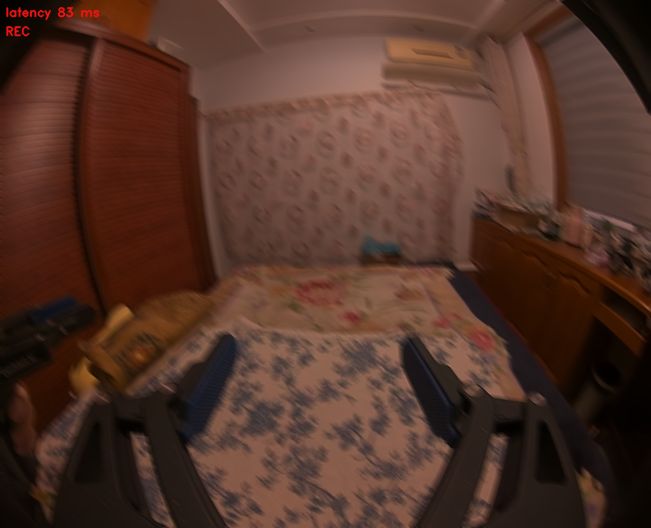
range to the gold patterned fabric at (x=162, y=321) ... 0.42 m.
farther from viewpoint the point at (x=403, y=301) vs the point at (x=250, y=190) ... The point at (x=250, y=190).
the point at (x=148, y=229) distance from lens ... 0.94 m.
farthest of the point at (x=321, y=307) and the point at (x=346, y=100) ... The point at (x=346, y=100).
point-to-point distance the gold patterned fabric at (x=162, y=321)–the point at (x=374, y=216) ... 1.90 m.
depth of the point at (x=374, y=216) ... 2.06 m.
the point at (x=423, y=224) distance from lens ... 1.99 m.
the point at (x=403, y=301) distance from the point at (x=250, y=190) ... 1.65 m.
